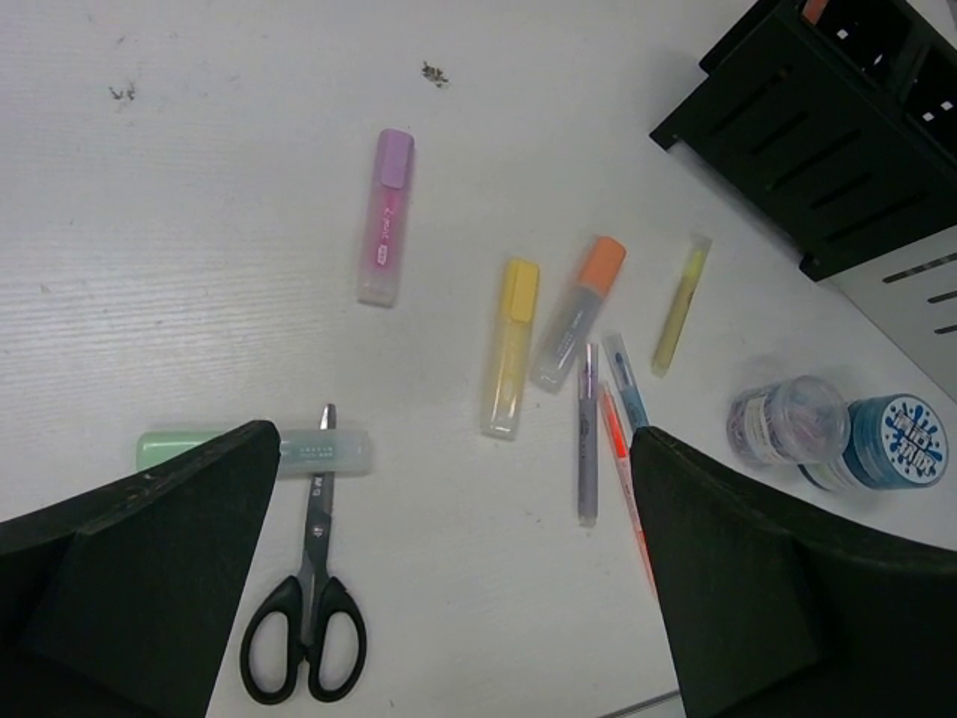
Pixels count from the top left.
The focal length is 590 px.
Prompt: How far the fingers are from the black-handled scissors located at (331, 597)?
Options: 15 inches | 8 inches
Response: 8 inches

Prompt: In this image, how far are the gripper's fingertips from the yellow highlighter located at (519, 284)?
Options: 10 inches | 21 inches | 14 inches
Response: 10 inches

Prompt: Still short of the pink highlighter located at (380, 258) after the jaws advance 4 inches straight ahead?
Options: Yes | No
Response: Yes

Prompt: Which way, and how far, should the hand shift sideways to be centered on the green highlighter located at (307, 449)?
Options: left 3 inches | right 3 inches
Response: left 3 inches

Prompt: How far forward must the end effector still travel before its fingertips draw even with the orange pen located at (613, 422)?
Options: 5 inches | 3 inches
Response: 5 inches

Prompt: Along the gripper's pointing direction, how far is the fingertip plane from the green highlighter located at (307, 449)?
Options: 1 inch | 2 inches | 3 inches | 5 inches
Response: 3 inches

Prompt: Sideways distance, fingertips to the orange pen located at (613, 422)?
Options: right 4 inches | left 4 inches
Response: right 4 inches

